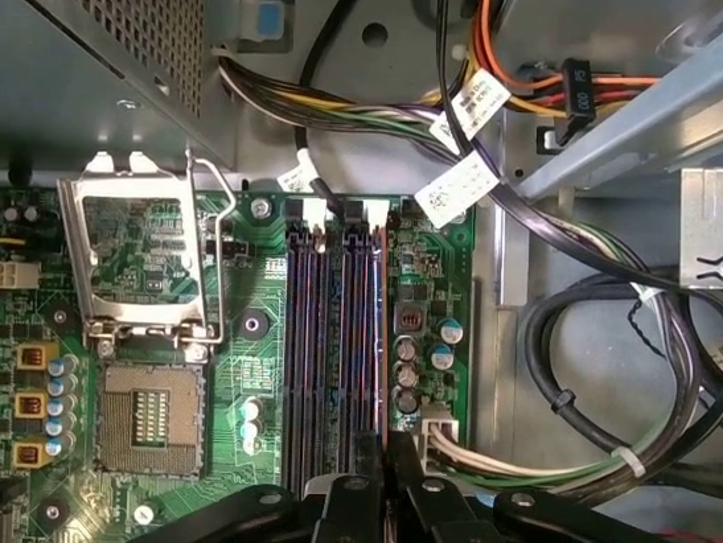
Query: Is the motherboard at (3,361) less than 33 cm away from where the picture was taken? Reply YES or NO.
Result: YES
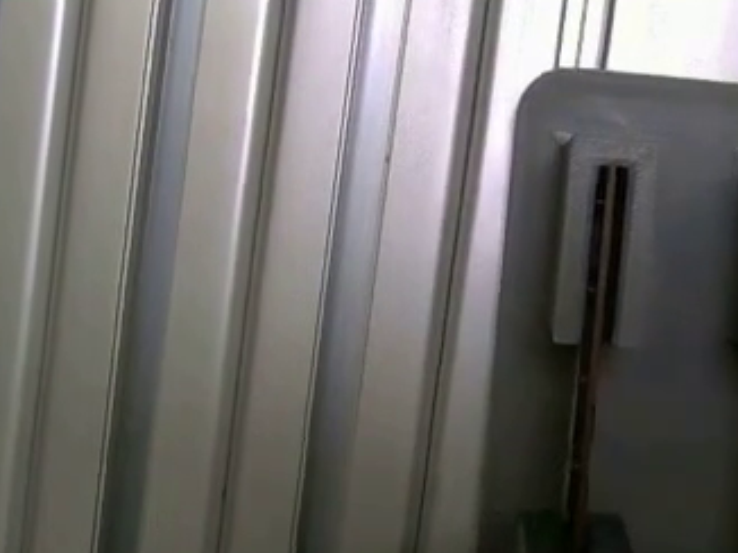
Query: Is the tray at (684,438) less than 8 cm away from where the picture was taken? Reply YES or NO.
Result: NO
